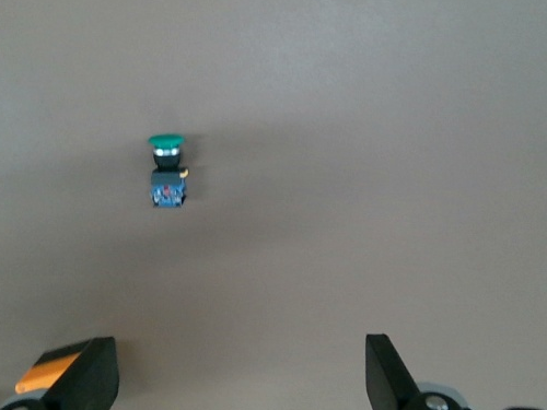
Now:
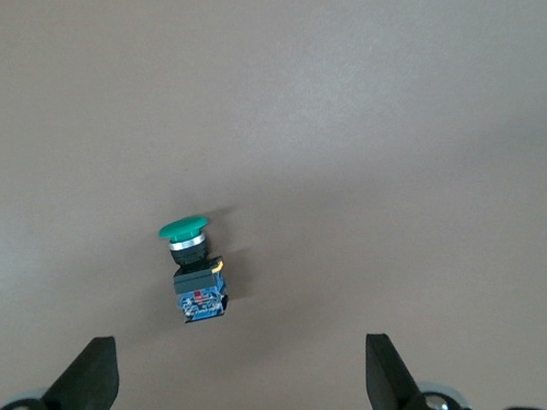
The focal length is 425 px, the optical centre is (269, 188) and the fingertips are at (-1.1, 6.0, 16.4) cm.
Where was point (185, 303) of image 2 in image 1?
[156, 193]
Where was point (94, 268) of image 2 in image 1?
[93, 152]
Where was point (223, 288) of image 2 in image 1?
[184, 189]
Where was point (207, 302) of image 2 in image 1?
[171, 196]
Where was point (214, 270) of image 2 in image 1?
[182, 175]
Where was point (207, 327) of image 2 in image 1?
[167, 214]
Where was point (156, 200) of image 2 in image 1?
[149, 115]
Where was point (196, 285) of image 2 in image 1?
[166, 182]
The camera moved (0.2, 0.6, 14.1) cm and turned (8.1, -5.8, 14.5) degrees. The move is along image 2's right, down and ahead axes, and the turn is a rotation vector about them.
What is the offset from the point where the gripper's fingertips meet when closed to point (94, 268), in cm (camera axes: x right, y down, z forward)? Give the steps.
Match in image 1: (93, 152)
Lens distortion: small
With the camera's turn undone = (93, 152) rotated by (-8.1, 5.8, -14.5) degrees = (145, 250)
Shift in x = 145 - 94 = 51 px
Pixels from centre = 145 - 269 = -124 px
Depth = (focal length * move right - pixels from centre * move ahead) / shift = (425 * 0.2 - (-124) * 14.1) / 51 = (85 - (-1748.4)) / 51 = 1833.4 / 51 = 35.9 cm
Right of the camera = (x - centre x) * depth / focal length = (94 - 269) * 35.9 / 425 = -14.8 cm
Down from the camera = (y - centre y) * depth / focal length = (268 - 188) * 35.9 / 425 = 6.8 cm
Offset = (right, down, depth) - fingertips = (-14.8, 6.8, 35.9) - (-1.1, 6.0, 16.4) = (-13.7, 0.8, 19.5) cm
Between the fingers? no
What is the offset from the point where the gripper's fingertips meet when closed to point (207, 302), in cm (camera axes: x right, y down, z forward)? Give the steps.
Match in image 1: (171, 196)
Lens distortion: small
With the camera's turn undone = (171, 196) rotated by (-8.1, 5.8, -14.5) degrees = (226, 274)
Shift in y = 274 - 302 = -28 px
Pixels from centre = 274 - 188 = 86 px
Depth = (focal length * move down - pixels from centre * move ahead) / shift = (425 * 0.6 - 86 * 14.1) / (-28) = (255 - 1212.6) / (-28) = -957.6 / (-28) = 34.2 cm
Right of the camera = (x - centre x) * depth / focal length = (207 - 269) * 34.2 / 425 = -5.0 cm
Down from the camera = (y - centre y) * depth / focal length = (302 - 188) * 34.2 / 425 = 9.2 cm
Offset = (right, down, depth) - fingertips = (-5.0, 9.2, 34.2) - (-1.1, 6.0, 16.4) = (-3.9, 3.2, 17.8) cm
Between the fingers? no
